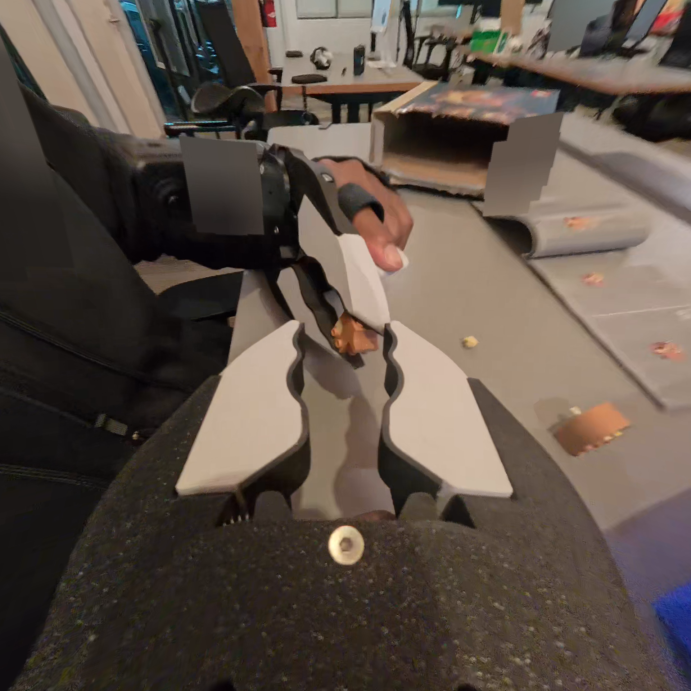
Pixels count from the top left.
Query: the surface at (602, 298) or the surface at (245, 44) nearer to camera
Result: The surface at (602, 298).
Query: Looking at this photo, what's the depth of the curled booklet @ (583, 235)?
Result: Roughly 31.1 cm.
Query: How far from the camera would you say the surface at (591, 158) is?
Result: Roughly 53.4 cm.
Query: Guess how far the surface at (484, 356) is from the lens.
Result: Roughly 24.5 cm.
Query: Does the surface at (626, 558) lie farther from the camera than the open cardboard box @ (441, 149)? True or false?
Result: False.
